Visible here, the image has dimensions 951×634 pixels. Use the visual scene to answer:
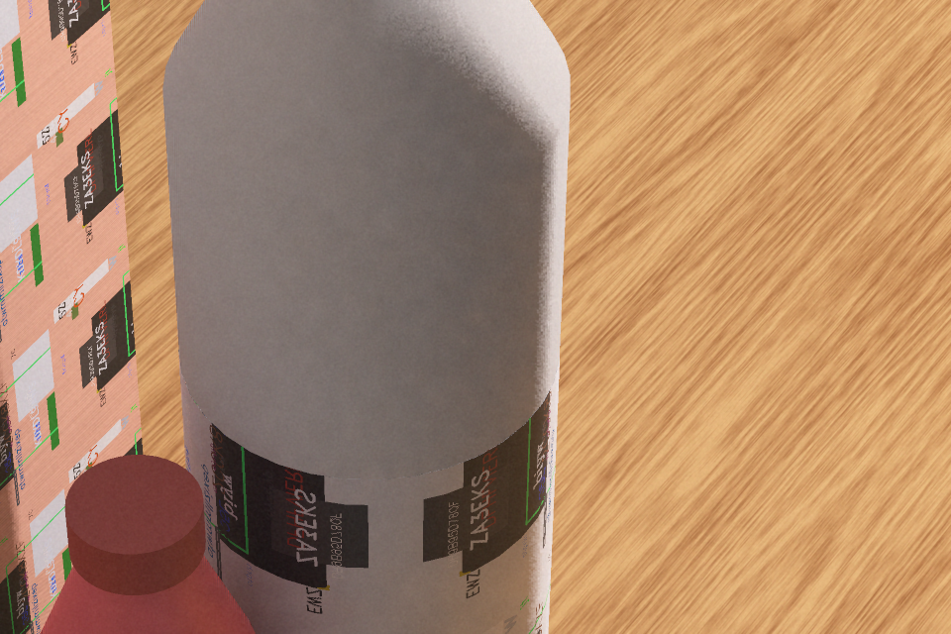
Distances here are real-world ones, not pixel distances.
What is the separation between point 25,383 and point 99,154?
6.2cm

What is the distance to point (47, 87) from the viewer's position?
823 millimetres

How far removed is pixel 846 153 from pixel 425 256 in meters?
0.391

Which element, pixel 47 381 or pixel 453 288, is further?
pixel 47 381

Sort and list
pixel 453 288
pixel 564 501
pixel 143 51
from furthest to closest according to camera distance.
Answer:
pixel 143 51 → pixel 564 501 → pixel 453 288

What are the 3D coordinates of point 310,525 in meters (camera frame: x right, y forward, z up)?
(-0.037, 0.775, -0.047)

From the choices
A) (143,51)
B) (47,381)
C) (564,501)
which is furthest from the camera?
(143,51)

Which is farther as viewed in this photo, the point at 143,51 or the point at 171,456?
the point at 143,51

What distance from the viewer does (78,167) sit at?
851 millimetres

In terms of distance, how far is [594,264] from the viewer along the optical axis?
1.047 m

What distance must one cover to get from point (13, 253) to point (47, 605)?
4.97 inches

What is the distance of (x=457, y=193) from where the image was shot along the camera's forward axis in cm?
71.2

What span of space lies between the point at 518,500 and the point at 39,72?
15.4 centimetres

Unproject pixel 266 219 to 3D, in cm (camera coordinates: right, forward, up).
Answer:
(-4.3, 71.6, 2.0)

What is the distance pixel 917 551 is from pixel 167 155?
305 mm

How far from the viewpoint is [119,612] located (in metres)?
0.748

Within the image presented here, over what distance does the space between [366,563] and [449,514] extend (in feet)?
0.074

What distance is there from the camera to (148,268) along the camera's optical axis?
1043mm

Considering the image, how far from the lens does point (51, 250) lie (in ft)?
2.801

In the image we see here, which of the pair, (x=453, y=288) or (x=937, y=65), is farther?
(x=937, y=65)

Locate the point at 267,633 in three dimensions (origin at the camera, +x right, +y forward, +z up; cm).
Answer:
(-4.9, 80.7, -7.4)

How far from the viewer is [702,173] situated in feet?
3.539

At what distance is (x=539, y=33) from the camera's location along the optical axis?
73.3cm
